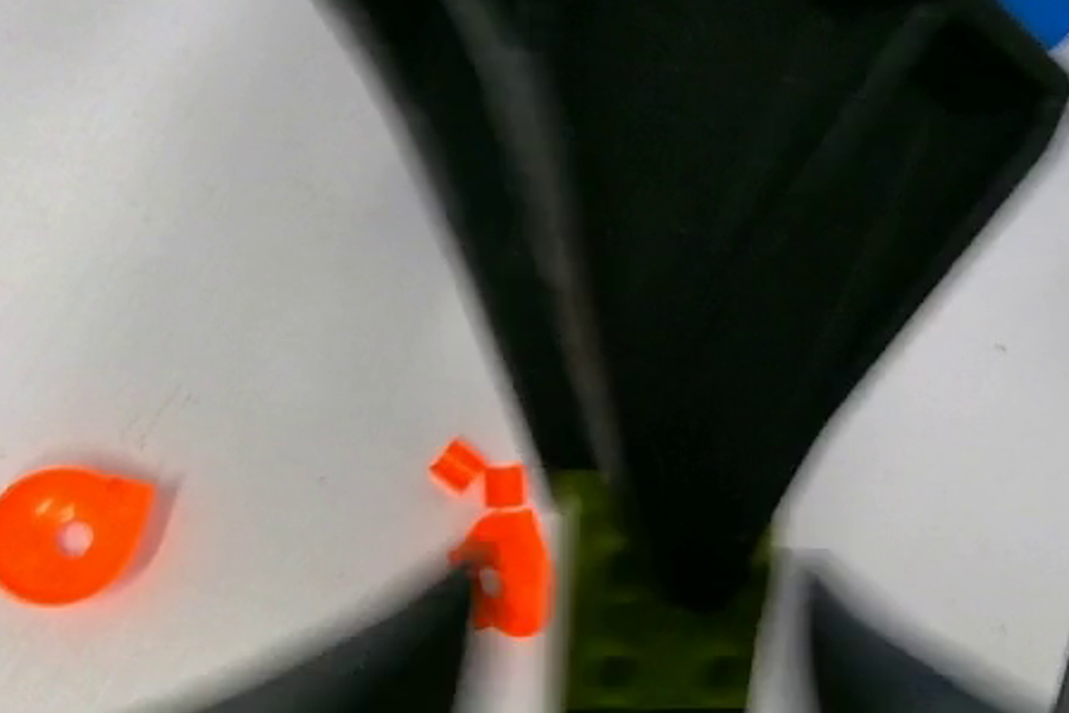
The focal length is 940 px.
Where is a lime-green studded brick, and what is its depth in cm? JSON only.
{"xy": [657, 671], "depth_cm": 13.5}
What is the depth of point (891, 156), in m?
0.11
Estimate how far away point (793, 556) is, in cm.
39.4
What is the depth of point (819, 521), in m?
0.40
